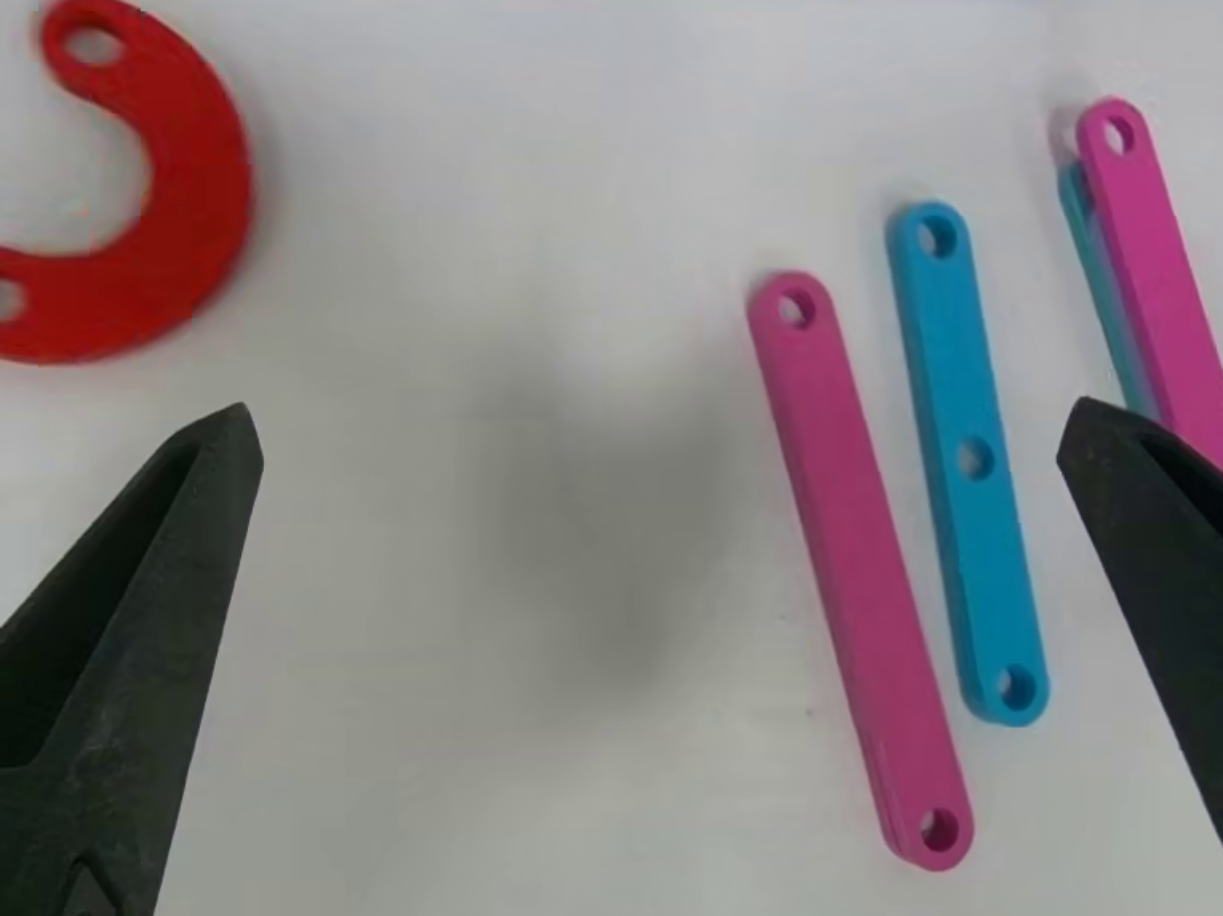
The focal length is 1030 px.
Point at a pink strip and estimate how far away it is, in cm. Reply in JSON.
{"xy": [832, 465], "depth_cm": 21.3}
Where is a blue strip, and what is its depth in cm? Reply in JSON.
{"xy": [995, 625], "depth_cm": 21.7}
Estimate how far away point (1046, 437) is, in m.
0.239
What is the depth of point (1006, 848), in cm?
22.1
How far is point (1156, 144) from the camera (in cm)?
26.4
